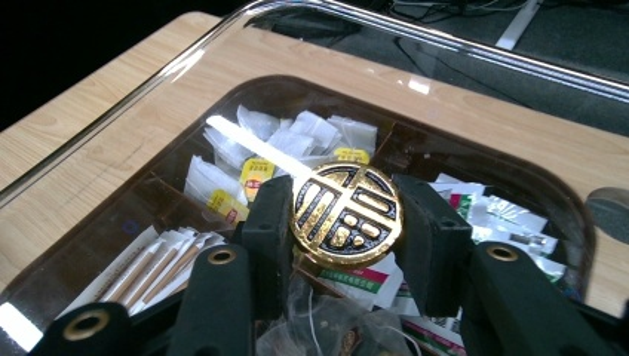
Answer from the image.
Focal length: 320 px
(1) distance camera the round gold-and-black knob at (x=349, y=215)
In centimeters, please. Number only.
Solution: 9.0
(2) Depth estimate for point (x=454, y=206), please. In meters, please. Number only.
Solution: 0.203
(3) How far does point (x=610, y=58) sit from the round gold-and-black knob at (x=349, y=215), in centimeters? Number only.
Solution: 177.8
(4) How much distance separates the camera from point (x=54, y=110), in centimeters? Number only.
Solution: 36.4
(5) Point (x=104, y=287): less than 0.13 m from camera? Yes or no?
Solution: No
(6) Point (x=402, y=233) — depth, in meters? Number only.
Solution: 0.088
